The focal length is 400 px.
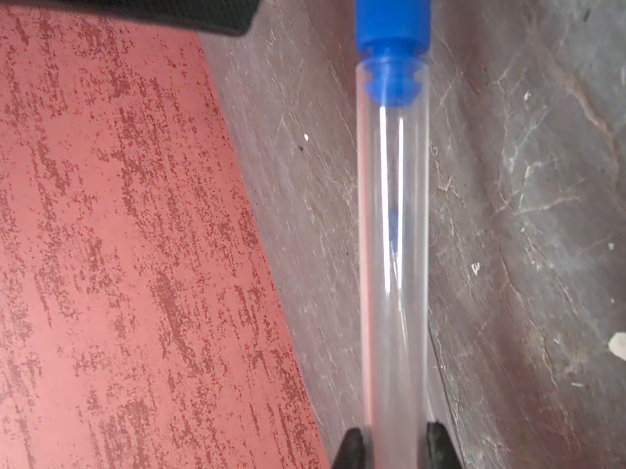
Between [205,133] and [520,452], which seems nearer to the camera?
[520,452]

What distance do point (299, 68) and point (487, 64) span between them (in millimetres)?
185

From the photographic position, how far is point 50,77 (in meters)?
0.591

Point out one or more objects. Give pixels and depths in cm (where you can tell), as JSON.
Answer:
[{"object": "blue stopper", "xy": [393, 18], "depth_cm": 7.7}, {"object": "clear test tube", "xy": [393, 249]}]

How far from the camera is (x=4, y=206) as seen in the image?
54.6cm

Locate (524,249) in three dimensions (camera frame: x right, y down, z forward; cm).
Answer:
(7.2, 0.5, 12.6)

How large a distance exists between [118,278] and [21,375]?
0.408 feet

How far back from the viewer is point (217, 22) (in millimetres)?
98

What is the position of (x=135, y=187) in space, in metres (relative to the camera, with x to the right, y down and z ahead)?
(-0.220, -0.058, 0.579)

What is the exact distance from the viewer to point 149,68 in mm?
620

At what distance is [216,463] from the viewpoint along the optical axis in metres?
0.524

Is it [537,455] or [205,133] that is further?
[205,133]

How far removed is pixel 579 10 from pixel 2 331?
0.599 meters

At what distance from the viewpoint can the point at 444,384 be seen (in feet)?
0.658

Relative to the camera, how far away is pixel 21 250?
0.539 meters

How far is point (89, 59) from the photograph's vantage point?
605 mm

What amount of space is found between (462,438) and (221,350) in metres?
0.406

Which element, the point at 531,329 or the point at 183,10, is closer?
the point at 183,10
